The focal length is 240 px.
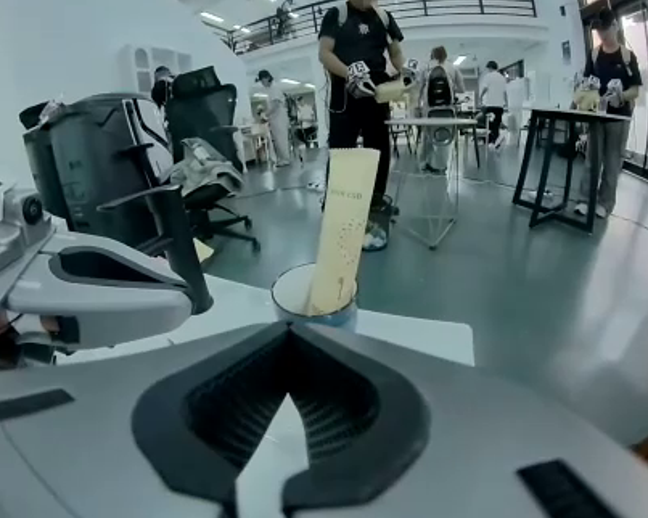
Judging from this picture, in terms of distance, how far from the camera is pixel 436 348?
0.819 feet

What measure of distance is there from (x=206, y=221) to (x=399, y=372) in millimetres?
1501

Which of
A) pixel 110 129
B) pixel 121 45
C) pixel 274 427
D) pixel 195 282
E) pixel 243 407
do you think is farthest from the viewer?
pixel 121 45

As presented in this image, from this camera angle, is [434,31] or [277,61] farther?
[277,61]

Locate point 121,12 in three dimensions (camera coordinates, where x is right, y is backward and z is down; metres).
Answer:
(-2.219, -1.235, -2.614)

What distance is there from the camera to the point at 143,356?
0.071 metres

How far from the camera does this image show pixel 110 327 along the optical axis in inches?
4.19

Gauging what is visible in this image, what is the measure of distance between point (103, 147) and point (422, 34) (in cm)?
576.9

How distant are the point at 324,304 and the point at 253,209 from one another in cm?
192.3

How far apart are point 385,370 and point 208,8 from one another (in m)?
8.087

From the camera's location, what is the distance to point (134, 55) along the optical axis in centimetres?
152.2

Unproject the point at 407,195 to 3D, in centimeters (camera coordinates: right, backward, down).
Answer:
(72.0, -198.4, -51.9)

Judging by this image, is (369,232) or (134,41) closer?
(369,232)

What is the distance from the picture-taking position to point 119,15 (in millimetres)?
1240

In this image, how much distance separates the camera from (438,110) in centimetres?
207.4

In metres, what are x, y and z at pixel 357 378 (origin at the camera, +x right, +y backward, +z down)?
(0.011, -0.080, 0.040)

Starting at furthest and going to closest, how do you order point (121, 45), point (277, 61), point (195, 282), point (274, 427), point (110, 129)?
point (277, 61)
point (121, 45)
point (110, 129)
point (195, 282)
point (274, 427)

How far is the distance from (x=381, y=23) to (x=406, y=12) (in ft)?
15.340

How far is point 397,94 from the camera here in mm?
1032

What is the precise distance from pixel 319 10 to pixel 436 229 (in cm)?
607.5

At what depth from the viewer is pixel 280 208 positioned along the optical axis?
1988mm

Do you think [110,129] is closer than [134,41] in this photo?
Yes

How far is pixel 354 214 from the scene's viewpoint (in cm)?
20.1
